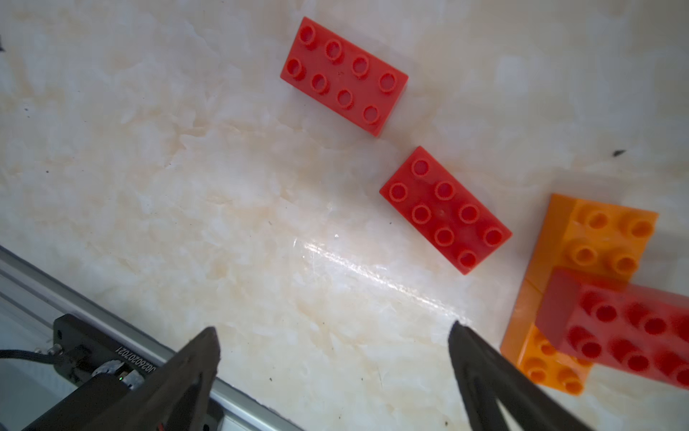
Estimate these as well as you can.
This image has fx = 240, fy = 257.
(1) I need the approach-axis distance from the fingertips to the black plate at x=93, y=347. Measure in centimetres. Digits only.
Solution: 8.1
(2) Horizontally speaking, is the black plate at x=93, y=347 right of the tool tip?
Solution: No.
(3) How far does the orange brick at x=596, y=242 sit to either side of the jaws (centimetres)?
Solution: right: 12.3
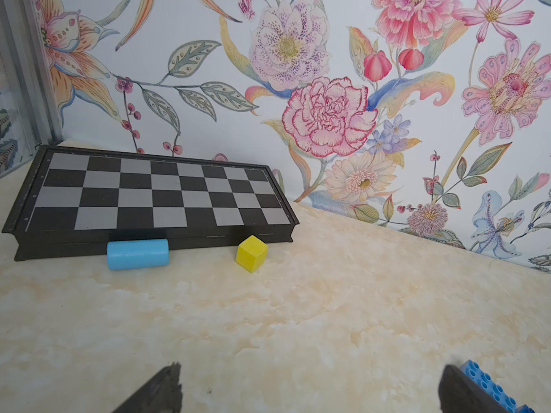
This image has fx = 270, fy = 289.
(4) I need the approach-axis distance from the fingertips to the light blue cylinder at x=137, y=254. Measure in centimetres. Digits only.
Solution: 18.6
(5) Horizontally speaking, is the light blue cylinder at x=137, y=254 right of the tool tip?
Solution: No.
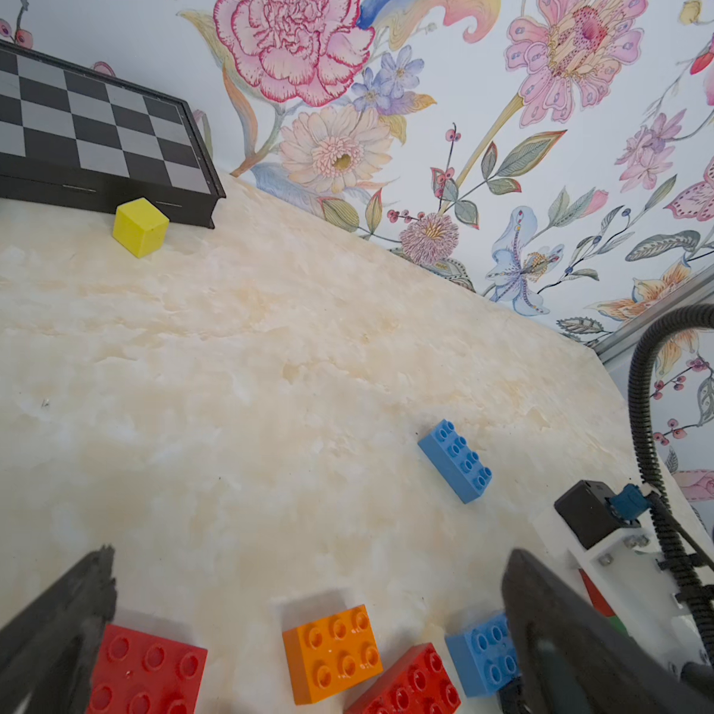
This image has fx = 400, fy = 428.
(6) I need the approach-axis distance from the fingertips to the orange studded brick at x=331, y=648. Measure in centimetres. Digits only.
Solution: 6.2
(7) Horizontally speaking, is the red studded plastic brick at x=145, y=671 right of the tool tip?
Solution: No.
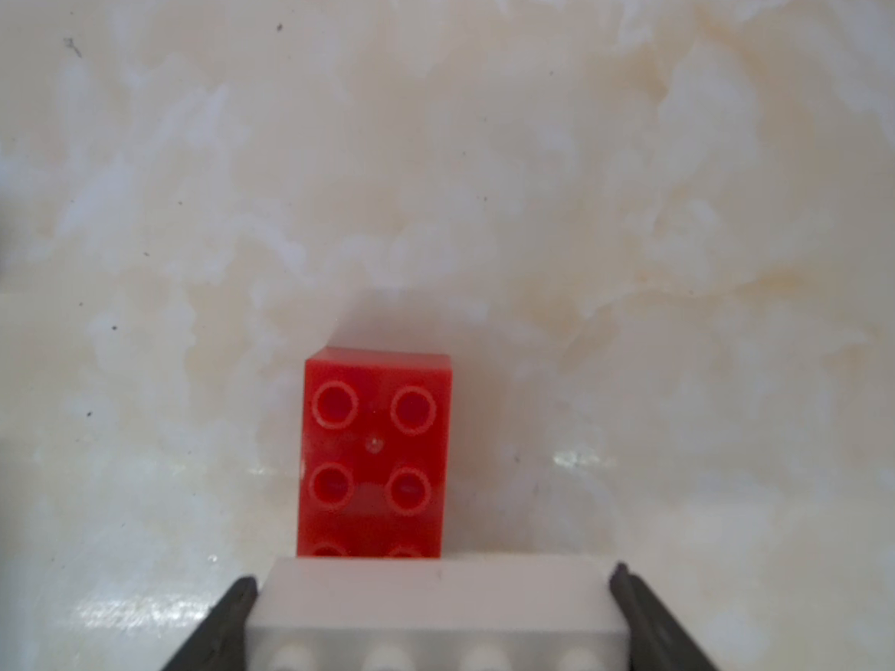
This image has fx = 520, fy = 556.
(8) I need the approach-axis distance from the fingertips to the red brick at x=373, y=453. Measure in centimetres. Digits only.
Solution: 2.1
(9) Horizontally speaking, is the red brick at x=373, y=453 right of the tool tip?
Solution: No.
